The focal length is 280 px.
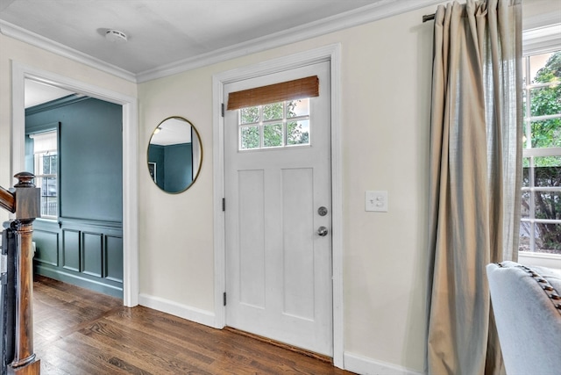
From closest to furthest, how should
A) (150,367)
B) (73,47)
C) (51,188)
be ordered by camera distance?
(150,367)
(73,47)
(51,188)

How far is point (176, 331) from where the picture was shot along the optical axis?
2.36 metres

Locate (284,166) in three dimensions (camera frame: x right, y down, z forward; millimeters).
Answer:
(31, -163, 2143)

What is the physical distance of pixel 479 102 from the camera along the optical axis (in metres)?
1.48

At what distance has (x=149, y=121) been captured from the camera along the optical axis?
282 centimetres

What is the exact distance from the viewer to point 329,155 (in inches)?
78.1

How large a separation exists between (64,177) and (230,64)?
117 inches

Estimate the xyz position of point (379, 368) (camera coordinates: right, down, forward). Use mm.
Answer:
(642, 1166, 1785)

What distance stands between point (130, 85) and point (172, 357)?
254cm

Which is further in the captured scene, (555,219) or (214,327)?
(214,327)

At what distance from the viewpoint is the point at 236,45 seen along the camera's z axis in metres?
2.26

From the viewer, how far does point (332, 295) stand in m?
1.97

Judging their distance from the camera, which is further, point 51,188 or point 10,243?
point 51,188

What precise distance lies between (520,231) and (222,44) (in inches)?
94.9

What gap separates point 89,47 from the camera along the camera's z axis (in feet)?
7.50

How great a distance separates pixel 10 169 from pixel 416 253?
2829 mm

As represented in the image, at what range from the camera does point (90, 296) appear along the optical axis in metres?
3.18

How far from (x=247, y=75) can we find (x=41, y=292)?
353cm

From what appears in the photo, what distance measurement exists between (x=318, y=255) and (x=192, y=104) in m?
1.75

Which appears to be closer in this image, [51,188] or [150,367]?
[150,367]

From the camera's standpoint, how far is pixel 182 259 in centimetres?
262

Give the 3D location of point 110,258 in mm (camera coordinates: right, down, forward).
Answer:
(-1982, 825, 3213)

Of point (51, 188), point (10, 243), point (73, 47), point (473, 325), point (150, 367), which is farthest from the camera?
point (51, 188)
